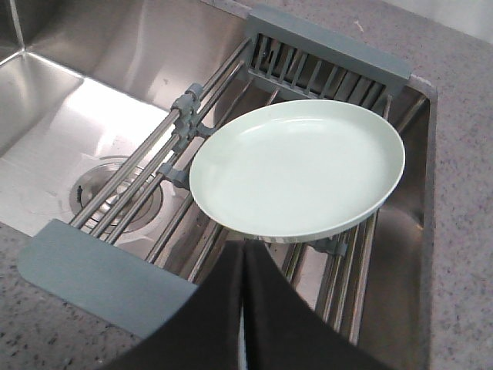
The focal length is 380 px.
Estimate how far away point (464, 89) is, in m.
0.441
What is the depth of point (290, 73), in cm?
46.9
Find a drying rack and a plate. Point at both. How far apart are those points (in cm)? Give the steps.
Drying rack: at (290, 58), depth: about 45.4 cm
Plate: at (298, 169), depth: about 35.4 cm
Gap across the image: about 13.3 cm
Depth gap = 45.4 - 35.4 = 10.0 cm
Distance = sqrt(gap across the image^2 + depth gap^2) = sqrt(13.3^2 + 10.0^2) = 16.6 cm
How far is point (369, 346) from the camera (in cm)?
23.0
